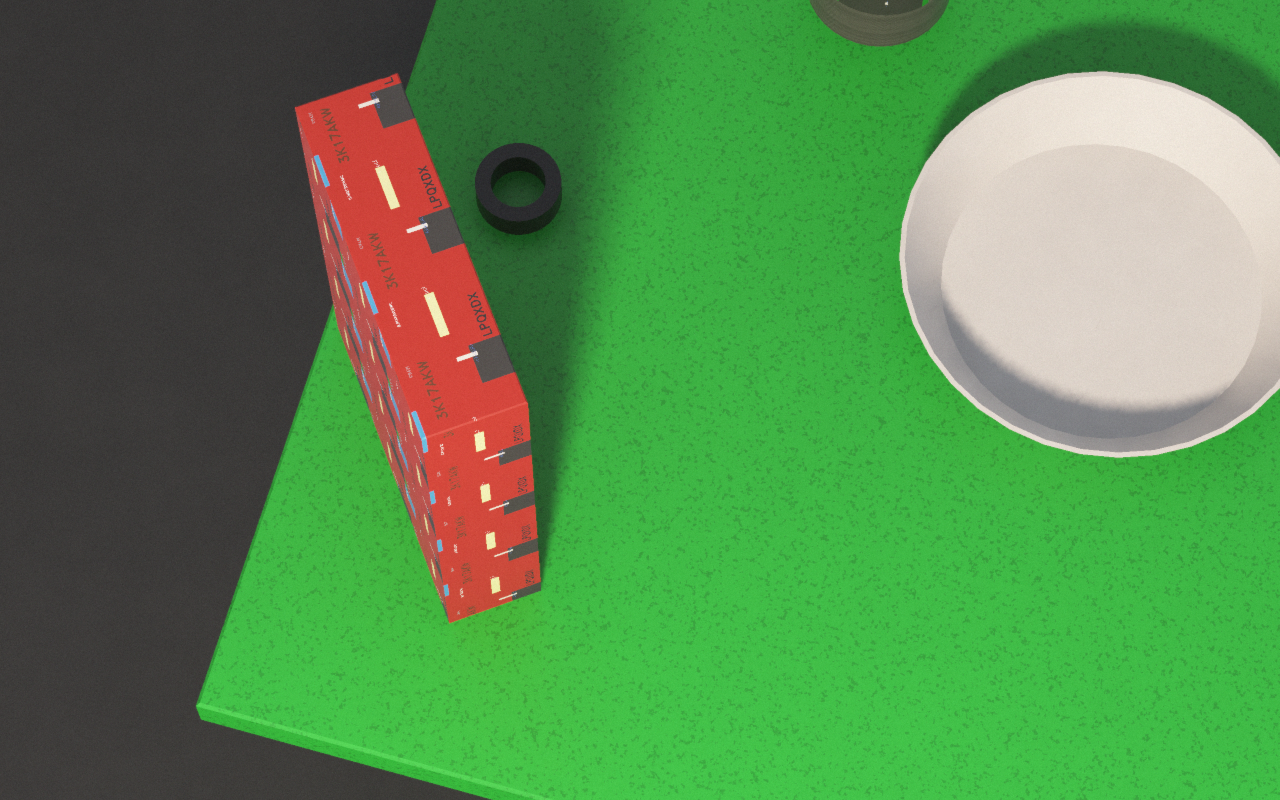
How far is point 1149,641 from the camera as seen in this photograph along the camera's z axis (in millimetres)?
1981

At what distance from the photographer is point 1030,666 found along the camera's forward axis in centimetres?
197.6

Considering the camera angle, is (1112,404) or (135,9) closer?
(1112,404)

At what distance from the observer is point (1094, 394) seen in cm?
203.2

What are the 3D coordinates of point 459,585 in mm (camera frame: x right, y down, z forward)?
(-98, 101, 1931)

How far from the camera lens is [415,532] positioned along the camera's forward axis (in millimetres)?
1999

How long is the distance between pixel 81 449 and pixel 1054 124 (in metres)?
1.151

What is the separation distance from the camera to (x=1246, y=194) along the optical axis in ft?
6.769

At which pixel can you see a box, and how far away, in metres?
[424,346], 1.735 metres

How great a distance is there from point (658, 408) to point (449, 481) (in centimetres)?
27.4

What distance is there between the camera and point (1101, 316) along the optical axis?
205.0 cm

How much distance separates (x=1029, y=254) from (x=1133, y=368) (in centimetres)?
9.1

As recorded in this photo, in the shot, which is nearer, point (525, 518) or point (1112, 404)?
point (525, 518)

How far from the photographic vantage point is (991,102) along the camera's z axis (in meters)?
2.055

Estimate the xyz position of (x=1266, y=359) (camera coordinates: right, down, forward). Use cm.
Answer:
(35.7, -2.3, 202.1)

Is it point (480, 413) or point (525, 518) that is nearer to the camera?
point (480, 413)

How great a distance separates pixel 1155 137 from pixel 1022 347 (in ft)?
0.503

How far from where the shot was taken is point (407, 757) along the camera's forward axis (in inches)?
76.98
